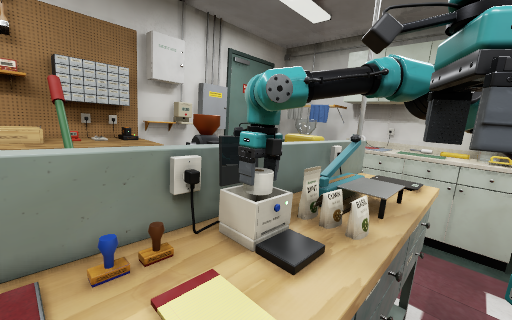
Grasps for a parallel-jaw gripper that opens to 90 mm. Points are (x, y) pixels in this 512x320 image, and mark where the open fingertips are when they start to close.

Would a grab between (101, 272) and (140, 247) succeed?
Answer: No

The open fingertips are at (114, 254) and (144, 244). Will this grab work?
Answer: No

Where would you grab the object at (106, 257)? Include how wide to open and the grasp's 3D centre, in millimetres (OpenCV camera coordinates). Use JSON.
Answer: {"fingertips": [[85, 266], [126, 243]], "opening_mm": 73, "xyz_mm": [-244, 155, 387]}

